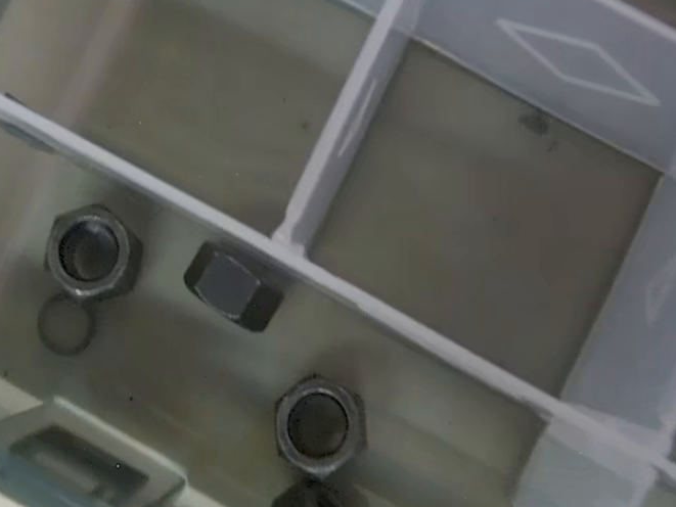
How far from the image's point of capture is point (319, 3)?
186mm

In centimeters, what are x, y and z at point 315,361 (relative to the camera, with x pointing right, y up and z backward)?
(-0.6, -2.6, -17.6)

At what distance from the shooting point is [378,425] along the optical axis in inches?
6.86

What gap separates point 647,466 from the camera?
118mm

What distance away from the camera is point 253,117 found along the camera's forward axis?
0.601 feet

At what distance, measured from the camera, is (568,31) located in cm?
14.2

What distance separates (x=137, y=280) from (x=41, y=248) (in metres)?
0.027

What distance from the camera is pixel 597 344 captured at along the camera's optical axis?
0.166 m

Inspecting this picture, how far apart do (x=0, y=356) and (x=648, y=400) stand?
0.154 meters

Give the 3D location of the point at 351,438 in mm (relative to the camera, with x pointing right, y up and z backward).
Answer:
(3, -41, -160)

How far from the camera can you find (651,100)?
0.149 m

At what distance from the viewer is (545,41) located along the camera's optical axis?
0.491 ft

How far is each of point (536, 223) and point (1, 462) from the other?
0.441 feet

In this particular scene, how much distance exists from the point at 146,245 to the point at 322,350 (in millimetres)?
53

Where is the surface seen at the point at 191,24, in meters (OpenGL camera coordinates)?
(-0.039, 0.056, -0.186)

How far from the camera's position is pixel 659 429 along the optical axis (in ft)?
0.390
